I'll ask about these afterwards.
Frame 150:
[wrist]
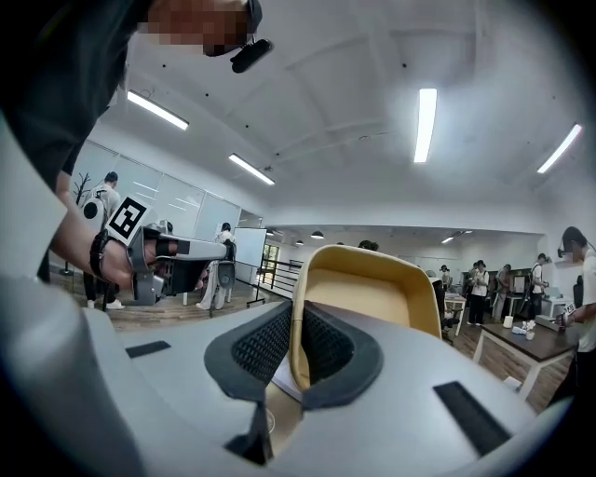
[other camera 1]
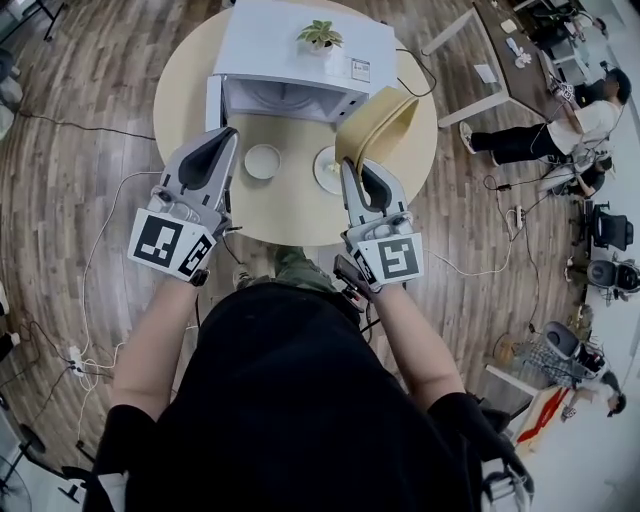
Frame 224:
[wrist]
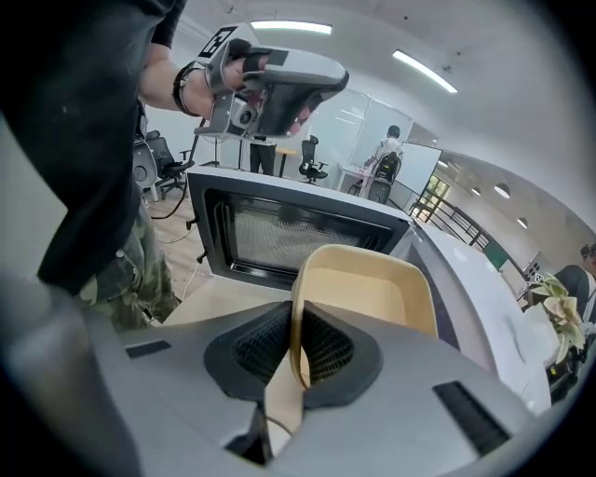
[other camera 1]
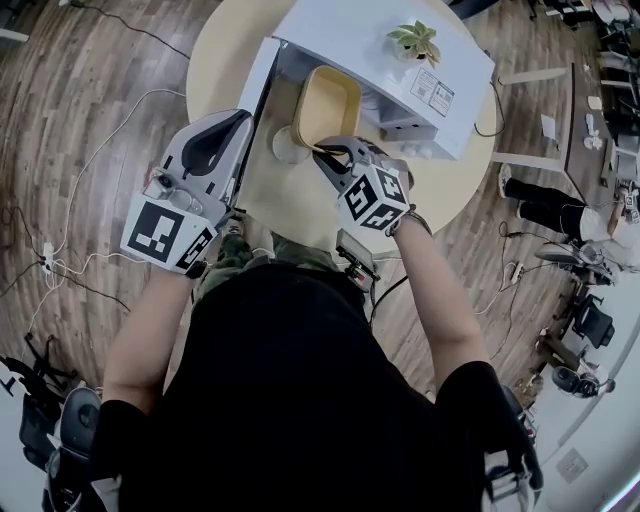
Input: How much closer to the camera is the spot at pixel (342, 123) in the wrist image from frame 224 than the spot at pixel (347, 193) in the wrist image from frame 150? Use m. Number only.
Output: 0.83
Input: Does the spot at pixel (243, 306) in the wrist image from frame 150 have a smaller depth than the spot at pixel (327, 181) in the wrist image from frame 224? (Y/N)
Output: Y.
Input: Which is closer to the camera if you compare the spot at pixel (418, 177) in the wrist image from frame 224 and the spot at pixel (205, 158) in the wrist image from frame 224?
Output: spot at pixel (418, 177) in the wrist image from frame 224
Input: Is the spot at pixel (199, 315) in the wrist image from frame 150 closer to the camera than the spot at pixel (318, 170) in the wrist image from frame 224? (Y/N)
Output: Y.
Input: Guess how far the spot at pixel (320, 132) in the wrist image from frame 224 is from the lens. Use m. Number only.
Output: 2.90
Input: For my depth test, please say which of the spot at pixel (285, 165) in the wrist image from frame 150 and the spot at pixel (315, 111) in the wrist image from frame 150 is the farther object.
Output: spot at pixel (285, 165) in the wrist image from frame 150
